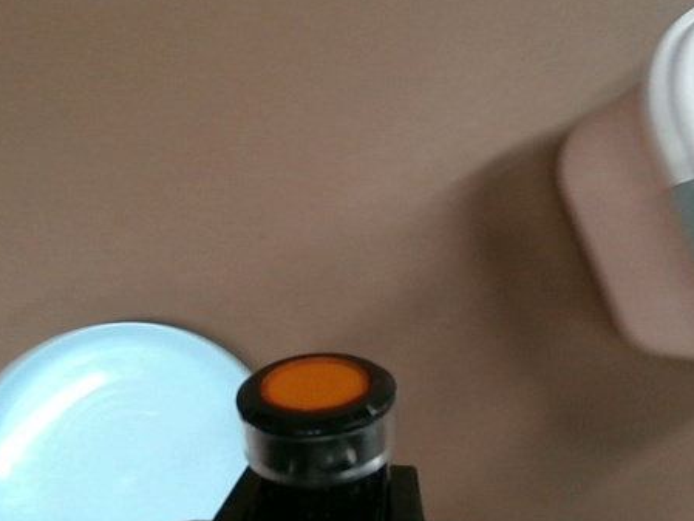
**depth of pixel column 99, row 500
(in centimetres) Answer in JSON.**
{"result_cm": 36.1}

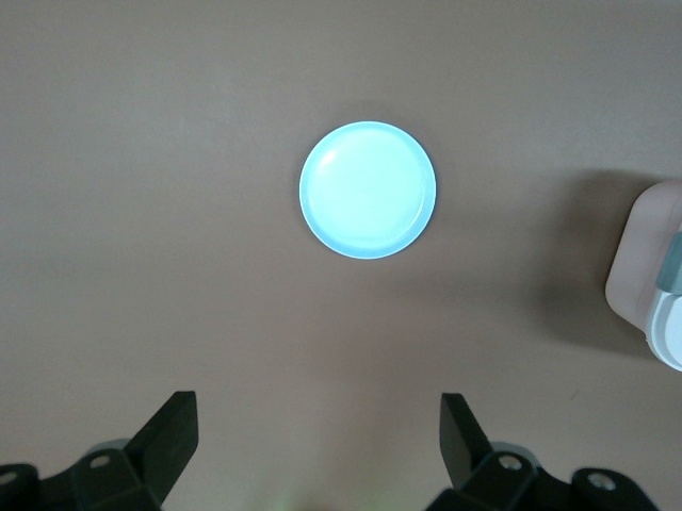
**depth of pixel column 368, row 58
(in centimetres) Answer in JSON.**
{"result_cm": 54.5}

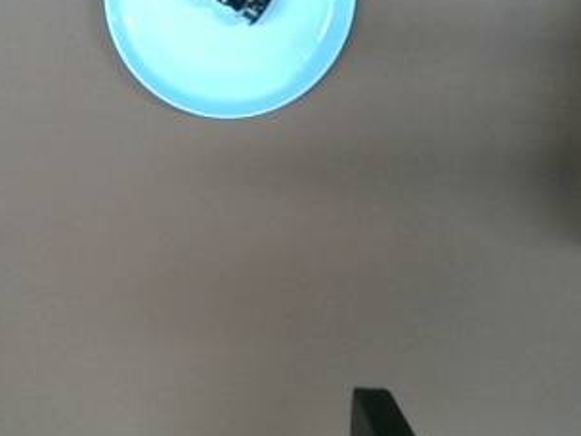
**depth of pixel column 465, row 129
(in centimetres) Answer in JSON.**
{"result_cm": 61.3}

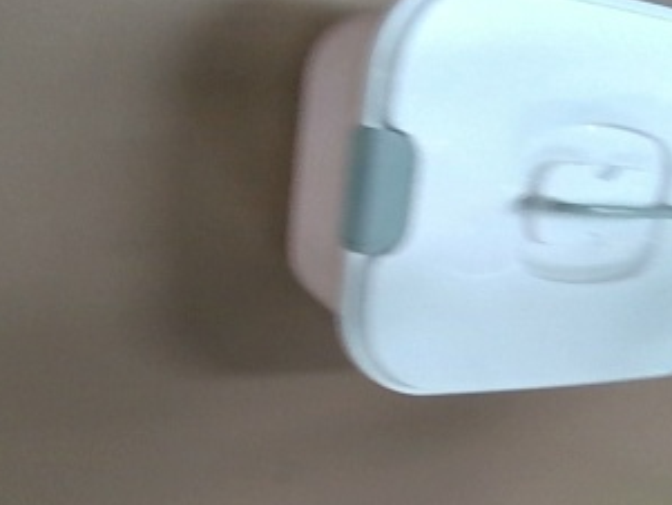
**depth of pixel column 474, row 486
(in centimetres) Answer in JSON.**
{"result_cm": 74.3}

